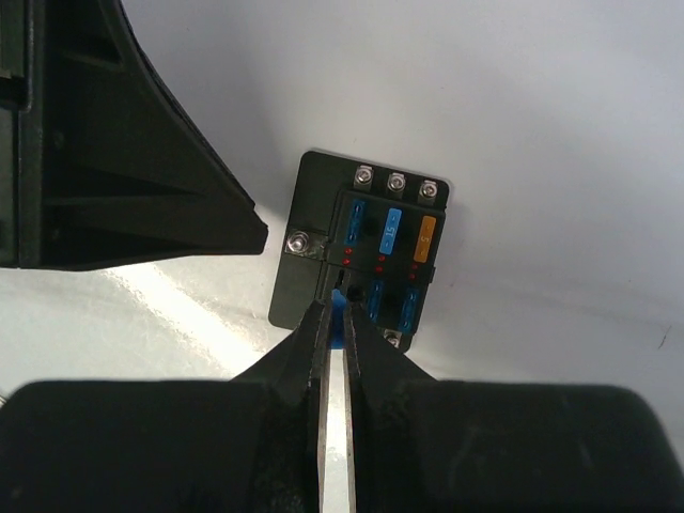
the spot at (406, 255)/the spot at (65, 188) farther from lens = The spot at (406, 255)
the spot at (16, 255) depth value = 11.5 centimetres
the spot at (271, 224) range from camera = 20.5 centimetres
